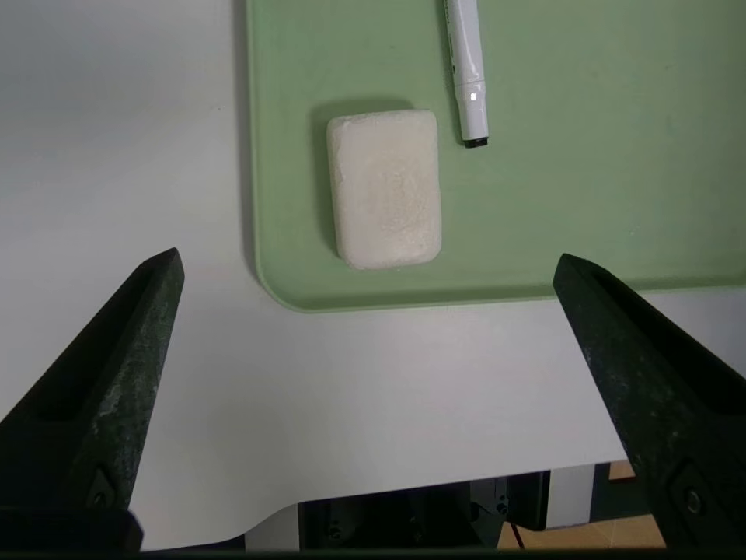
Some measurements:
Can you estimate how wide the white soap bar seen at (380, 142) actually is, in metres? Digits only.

0.059

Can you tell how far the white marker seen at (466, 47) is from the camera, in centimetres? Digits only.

27.8

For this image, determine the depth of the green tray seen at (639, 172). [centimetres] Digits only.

33.0

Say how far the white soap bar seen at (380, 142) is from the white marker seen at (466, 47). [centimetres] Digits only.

7.5

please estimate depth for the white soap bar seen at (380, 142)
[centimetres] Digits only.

26.9

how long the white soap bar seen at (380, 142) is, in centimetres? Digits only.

8.4

